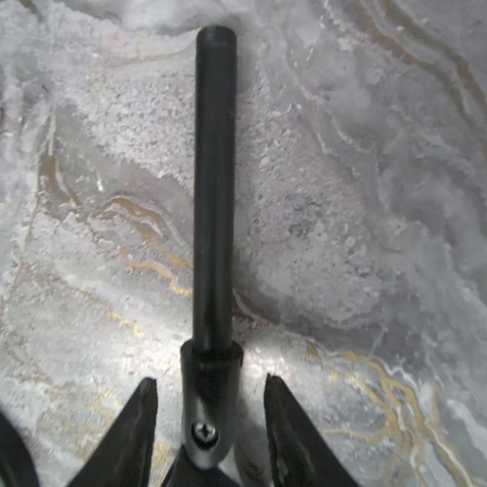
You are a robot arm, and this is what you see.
estimated width of the smooth black metal tube seen at column 216, row 41: 0.015 m.
distance camera to the smooth black metal tube seen at column 216, row 41: 0.101 m.
